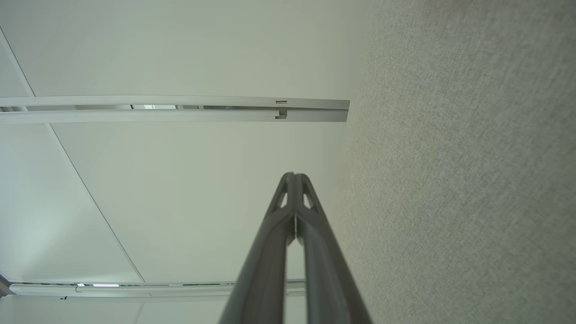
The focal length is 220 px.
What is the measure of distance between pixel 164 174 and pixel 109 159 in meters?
0.158

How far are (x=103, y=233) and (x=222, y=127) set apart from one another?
0.633 m

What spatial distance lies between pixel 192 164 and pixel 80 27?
426 millimetres

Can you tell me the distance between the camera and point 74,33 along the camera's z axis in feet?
1.655

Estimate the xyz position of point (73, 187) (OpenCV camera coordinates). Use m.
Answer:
(-0.692, 0.092, 0.695)

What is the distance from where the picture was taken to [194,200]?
0.751 metres

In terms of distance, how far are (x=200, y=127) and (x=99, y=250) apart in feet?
2.257

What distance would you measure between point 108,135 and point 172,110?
0.650ft

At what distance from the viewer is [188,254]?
2.872 ft

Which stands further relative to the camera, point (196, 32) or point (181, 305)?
point (181, 305)

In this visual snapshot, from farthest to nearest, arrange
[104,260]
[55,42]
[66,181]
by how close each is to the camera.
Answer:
[104,260] → [66,181] → [55,42]

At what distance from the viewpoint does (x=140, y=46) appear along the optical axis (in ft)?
1.733

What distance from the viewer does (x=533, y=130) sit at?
0.366ft

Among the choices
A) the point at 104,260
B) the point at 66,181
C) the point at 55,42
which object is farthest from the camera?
the point at 104,260

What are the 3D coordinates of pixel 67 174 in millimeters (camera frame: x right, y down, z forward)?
(-684, 46, 670)

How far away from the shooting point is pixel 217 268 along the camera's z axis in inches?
36.22

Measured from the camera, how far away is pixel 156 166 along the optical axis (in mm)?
685

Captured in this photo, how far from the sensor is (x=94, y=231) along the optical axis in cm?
79.1

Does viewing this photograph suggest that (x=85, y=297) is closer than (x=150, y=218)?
No

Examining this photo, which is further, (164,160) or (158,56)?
(164,160)

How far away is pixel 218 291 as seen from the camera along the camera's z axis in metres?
0.979

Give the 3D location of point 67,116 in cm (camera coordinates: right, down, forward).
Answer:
(-60.4, -11.9, 58.9)

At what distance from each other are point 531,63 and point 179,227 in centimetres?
91.5
